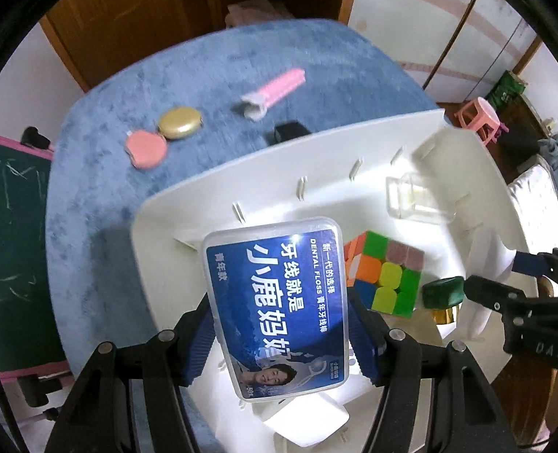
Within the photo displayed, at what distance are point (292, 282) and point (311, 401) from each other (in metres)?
0.12

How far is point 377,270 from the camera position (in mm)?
137

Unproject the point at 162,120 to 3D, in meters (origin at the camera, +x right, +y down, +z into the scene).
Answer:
(-0.134, -0.123, 0.212)

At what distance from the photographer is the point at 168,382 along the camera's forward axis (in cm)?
5.0

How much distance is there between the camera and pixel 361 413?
14.2cm

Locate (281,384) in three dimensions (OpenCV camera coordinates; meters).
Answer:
(0.001, 0.073, 0.085)

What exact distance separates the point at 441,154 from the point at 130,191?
349 mm

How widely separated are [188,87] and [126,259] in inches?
9.37

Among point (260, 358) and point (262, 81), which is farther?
point (262, 81)

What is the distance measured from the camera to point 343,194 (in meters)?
0.21

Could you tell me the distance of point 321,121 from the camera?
234 mm

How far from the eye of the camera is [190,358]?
0.07 m

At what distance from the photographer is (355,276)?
13.6 centimetres

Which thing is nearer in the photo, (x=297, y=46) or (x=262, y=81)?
(x=262, y=81)

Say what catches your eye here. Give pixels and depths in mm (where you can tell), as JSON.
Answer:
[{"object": "pink disc", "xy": [146, 149], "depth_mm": 208}, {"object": "white divided tray", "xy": [192, 194], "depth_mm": 130}, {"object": "gold round case", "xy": [179, 122], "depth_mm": 213}, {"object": "green chalkboard", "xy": [13, 227]}, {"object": "colour cube", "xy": [388, 278], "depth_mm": 136}, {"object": "clear dental floss box", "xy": [275, 303]}]

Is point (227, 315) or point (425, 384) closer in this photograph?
point (227, 315)

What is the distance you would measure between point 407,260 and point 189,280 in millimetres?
167

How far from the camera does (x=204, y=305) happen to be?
0.09 metres
